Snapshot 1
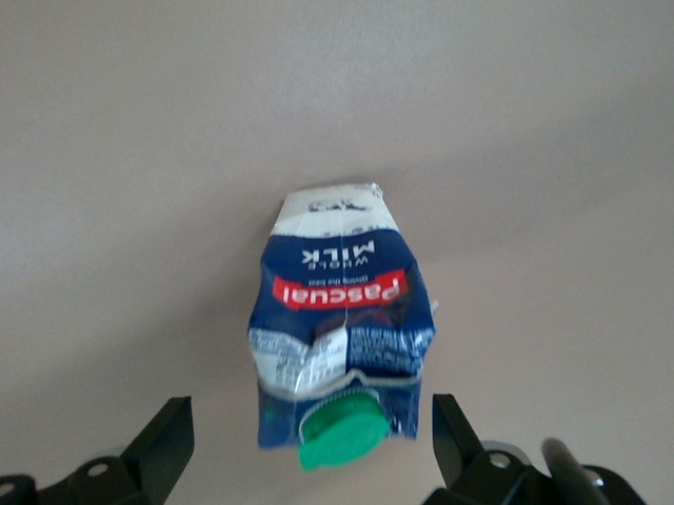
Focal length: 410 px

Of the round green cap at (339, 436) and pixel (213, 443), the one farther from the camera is pixel (213, 443).
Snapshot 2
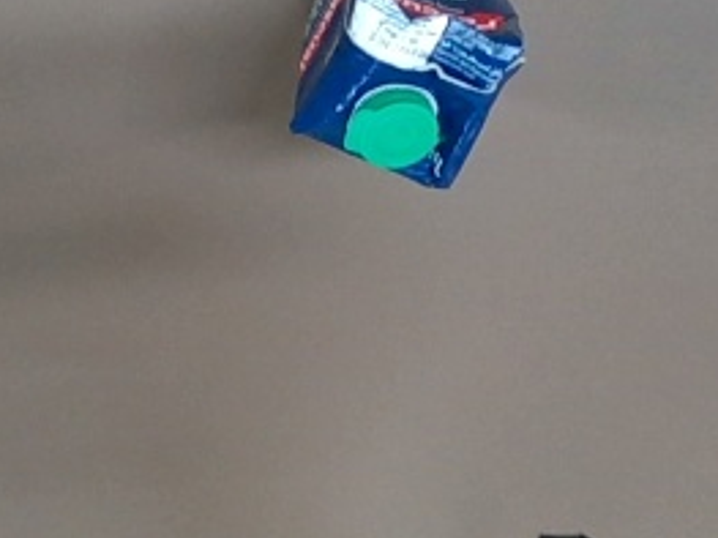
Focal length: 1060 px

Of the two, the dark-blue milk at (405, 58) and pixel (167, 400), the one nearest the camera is the dark-blue milk at (405, 58).
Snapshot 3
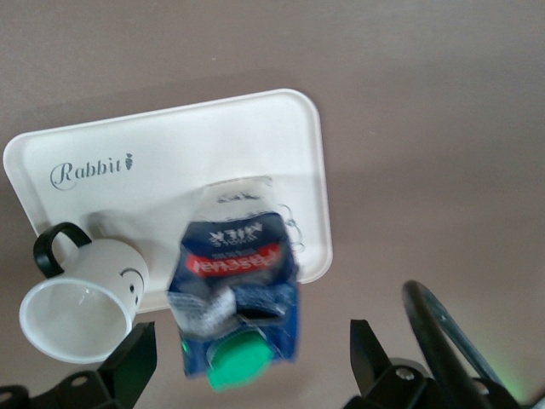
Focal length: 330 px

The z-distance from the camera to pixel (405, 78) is 12.9 inches.
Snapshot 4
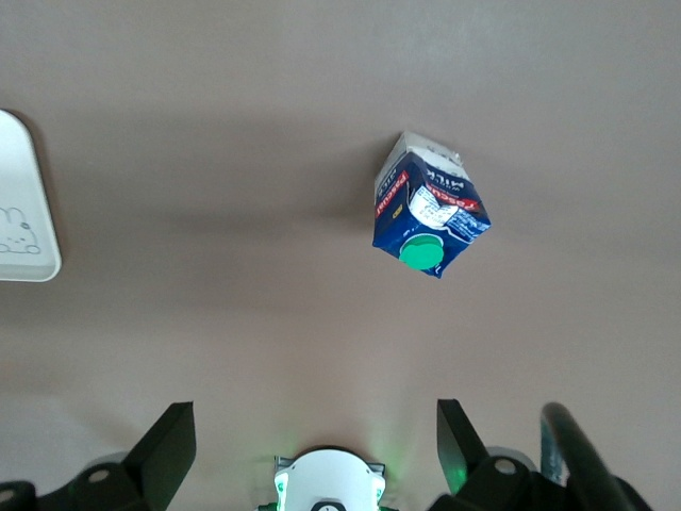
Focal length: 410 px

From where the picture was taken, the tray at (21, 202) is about 20.2 inches away.
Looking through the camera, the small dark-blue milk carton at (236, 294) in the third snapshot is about 6.7 inches away.
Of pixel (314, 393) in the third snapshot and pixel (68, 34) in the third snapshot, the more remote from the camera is pixel (314, 393) in the third snapshot.
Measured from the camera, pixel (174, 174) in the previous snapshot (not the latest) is 13.4 inches away.
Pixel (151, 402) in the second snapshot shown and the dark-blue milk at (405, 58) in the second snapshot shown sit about 13.6 inches from each other.
